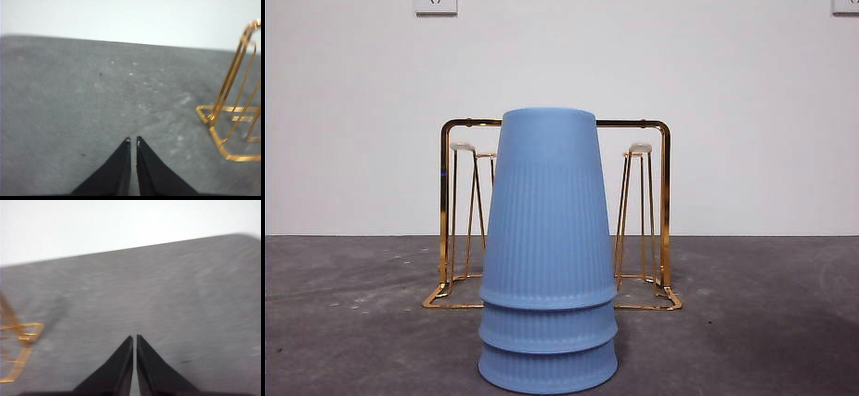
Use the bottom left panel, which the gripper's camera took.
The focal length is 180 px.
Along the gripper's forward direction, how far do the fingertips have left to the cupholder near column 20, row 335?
That'd be 155mm.

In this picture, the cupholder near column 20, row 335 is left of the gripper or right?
Left, as far as I can tell.

